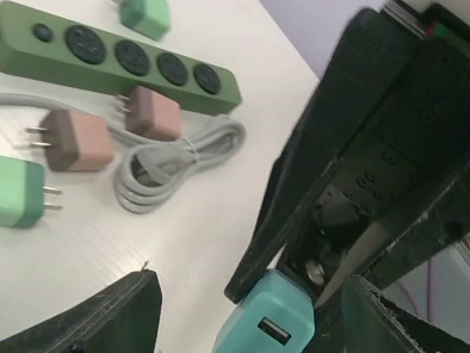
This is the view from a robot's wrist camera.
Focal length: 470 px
<question>To slide the green power strip @ column 41, row 45 away from the centre of the photo, which side of it should you push on, left or right?</question>
<answer>right</answer>
<question>In a selfie-style mirrored version of this photo, is the green power strip @ column 41, row 45 on the left side?</question>
<answer>no</answer>
<question>If rows were numbered upward starting from the bottom edge, which of the green power strip @ column 41, row 45 or the two-tone teal plug @ column 264, row 336 would be in a lower-numbered row?</question>
<answer>the two-tone teal plug</answer>
<question>If a photographer sorted just the green power strip @ column 41, row 45 and the two-tone teal plug @ column 264, row 336 into near and far layers, would the green power strip @ column 41, row 45 go in the background or the foreground?</question>
<answer>the background</answer>
<question>Viewing this photo on a small screen that starts at the top and scrolls down, which of the two-tone teal plug @ column 264, row 336 or the green power strip @ column 41, row 45 comes into view last?</question>
<answer>the two-tone teal plug</answer>
